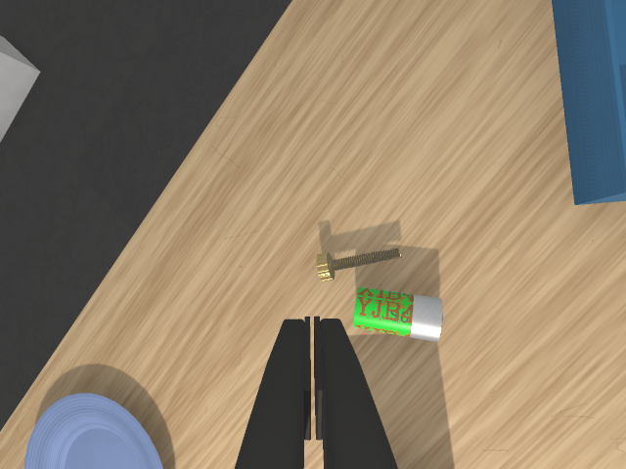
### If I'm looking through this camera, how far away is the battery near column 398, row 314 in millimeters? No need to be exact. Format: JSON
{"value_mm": 184}

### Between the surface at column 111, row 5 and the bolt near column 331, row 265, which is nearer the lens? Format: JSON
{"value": "bolt near column 331, row 265"}

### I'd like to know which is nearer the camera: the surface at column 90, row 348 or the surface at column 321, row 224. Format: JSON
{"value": "surface at column 321, row 224"}

